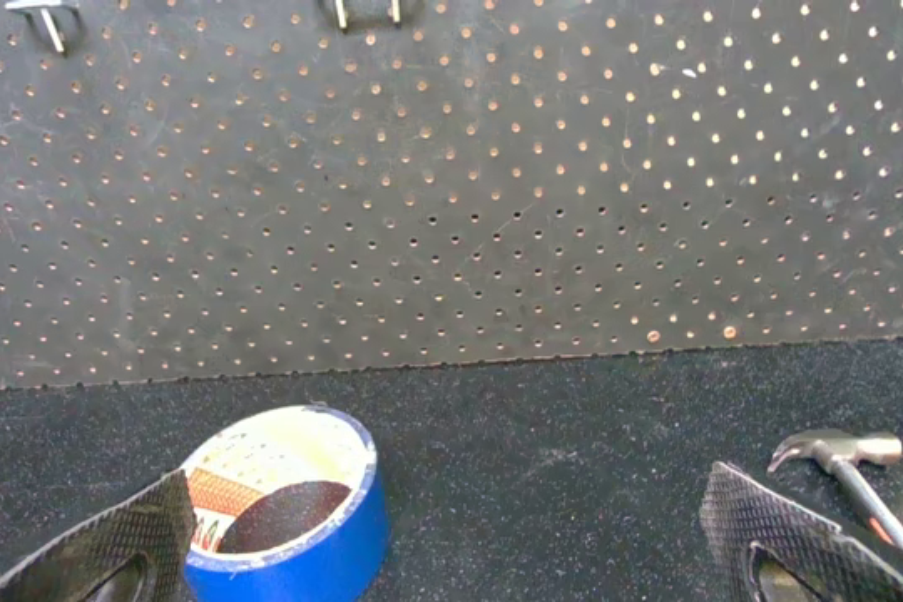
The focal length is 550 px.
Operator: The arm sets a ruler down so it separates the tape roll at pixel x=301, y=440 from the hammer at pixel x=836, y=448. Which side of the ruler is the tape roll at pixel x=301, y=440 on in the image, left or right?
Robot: Left
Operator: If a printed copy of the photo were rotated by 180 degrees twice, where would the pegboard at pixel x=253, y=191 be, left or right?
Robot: Left
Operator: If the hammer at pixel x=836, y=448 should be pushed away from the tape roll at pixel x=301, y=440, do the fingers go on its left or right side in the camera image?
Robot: Left
